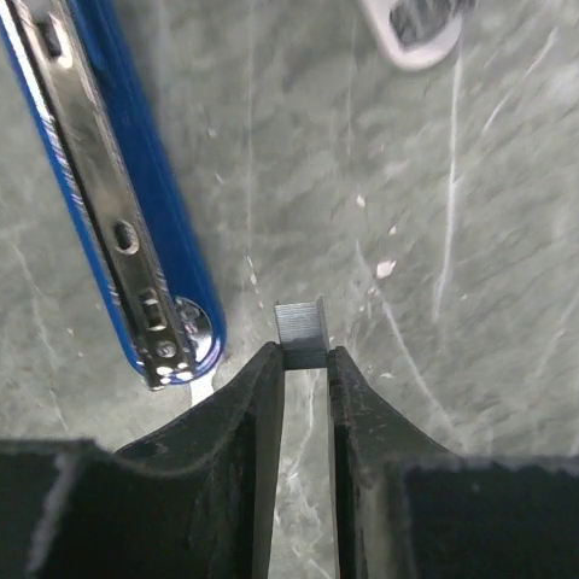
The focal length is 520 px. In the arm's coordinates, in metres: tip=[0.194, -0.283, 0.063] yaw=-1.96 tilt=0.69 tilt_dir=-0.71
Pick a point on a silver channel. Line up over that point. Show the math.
Silver channel: at (40, 27)
Spot straight below the gripper: (306, 353)
Offset right in the image ≈ -0.066 m
Offset up in the image ≈ 0.087 m
Image right, in the arm's axes = (cos(yaw), sin(yaw)) = (cos(-1.96), sin(-1.96)) = (-0.379, -0.925)
Image up, in the arm's axes = (-sin(yaw), cos(yaw)) = (0.925, -0.379)
Move = offset right × image right + offset up × image up = -0.066 × (-0.379, -0.925) + 0.087 × (0.925, -0.379) = (0.105, 0.028) m
New position = tip + move = (0.194, -0.283) + (0.105, 0.028) = (0.299, -0.255) m
Length of the move = √(0.105² + 0.028²) = 0.109 m
Lined up before moving (within 0.02 m)? 0.109 ≥ 0.02, so no
